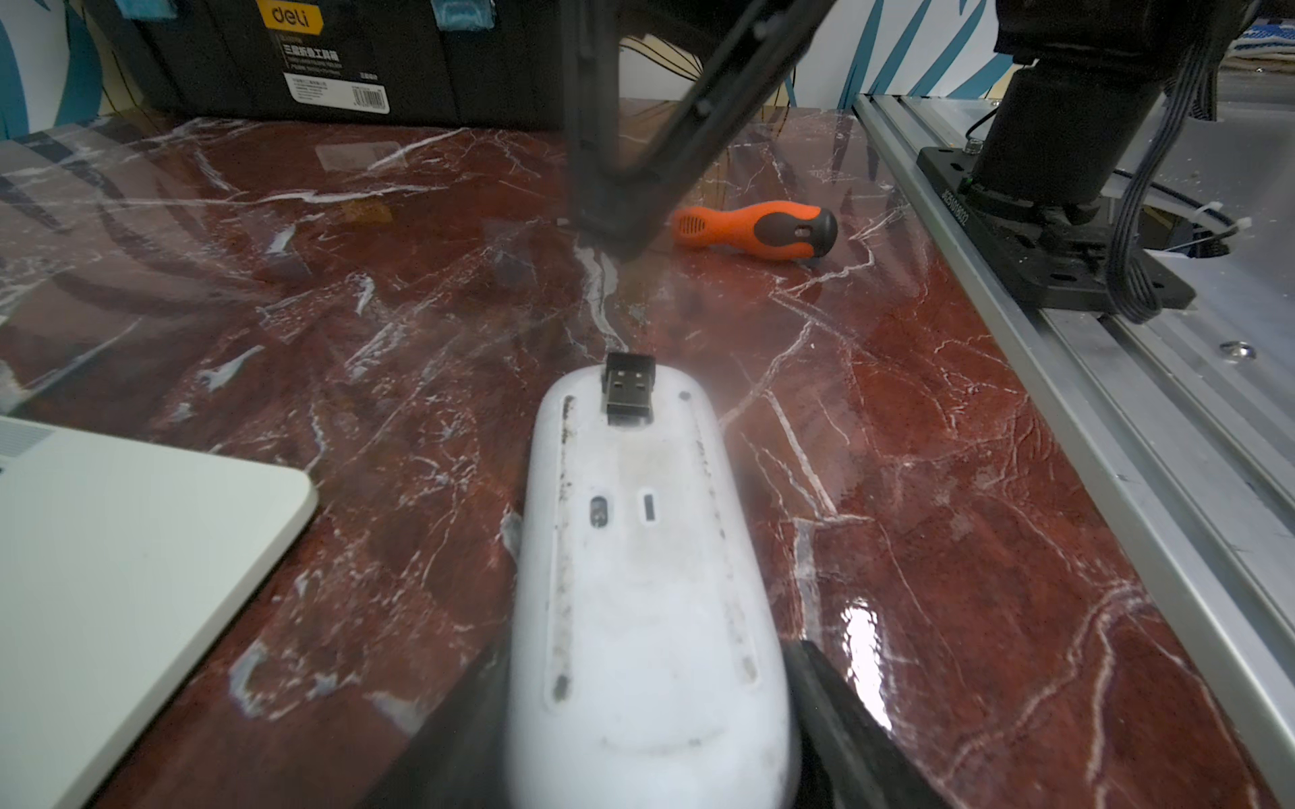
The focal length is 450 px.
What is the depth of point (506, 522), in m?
0.13
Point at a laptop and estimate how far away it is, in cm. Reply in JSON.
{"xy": [146, 534], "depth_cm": 11.7}
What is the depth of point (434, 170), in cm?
33.5
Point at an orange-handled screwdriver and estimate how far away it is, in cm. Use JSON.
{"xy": [780, 231], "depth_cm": 22.7}
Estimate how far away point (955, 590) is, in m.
0.12
